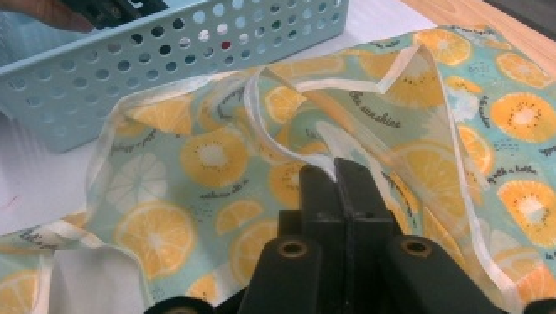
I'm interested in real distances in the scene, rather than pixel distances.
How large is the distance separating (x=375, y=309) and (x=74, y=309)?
0.655 feet

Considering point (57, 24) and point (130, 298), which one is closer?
point (130, 298)

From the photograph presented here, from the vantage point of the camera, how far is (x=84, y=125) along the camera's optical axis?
0.894 feet

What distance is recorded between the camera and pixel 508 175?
9.39 inches

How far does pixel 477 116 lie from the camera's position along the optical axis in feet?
0.880

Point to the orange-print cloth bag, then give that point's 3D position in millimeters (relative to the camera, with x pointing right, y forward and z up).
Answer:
(521,128), at (179, 257, 21)

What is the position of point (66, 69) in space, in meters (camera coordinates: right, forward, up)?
(-0.130, 0.233, 0.054)

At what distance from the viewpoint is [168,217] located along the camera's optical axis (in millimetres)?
230

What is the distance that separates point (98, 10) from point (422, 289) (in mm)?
272

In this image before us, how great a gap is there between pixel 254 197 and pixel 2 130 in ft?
0.734

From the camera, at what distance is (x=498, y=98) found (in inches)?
10.81

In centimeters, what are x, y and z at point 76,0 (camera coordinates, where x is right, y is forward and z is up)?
(-12.9, 24.3, 10.0)

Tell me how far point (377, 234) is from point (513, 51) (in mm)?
325

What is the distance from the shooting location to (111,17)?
259 mm

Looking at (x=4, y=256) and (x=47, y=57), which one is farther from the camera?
(x=47, y=57)

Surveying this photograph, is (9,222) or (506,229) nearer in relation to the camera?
(506,229)

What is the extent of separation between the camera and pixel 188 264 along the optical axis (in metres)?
0.219

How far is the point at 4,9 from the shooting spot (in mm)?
256
